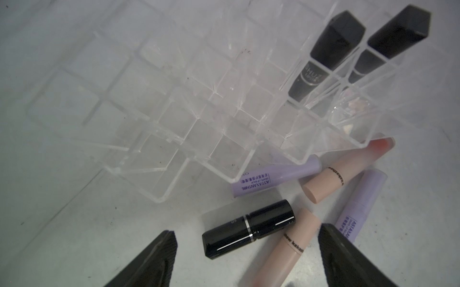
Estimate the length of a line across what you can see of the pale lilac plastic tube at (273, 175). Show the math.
Physical size ≈ 8.3 cm
Opposite edges: (231, 188), (320, 161)
Size in the image = √((320 − 231)² + (188 − 161)²) = 93 px
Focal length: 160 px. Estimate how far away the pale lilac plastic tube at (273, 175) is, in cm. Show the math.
Distance from the camera = focal length × physical size ÷ size in the image = 160 × 8.3 ÷ 93 = 14.3 cm
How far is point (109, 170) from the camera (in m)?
0.138
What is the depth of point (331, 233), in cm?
8.3
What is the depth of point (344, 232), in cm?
13.5
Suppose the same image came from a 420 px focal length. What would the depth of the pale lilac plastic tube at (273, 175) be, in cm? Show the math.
Distance from the camera = focal length × physical size ÷ size in the image = 420 × 8.3 ÷ 93 = 37.5 cm
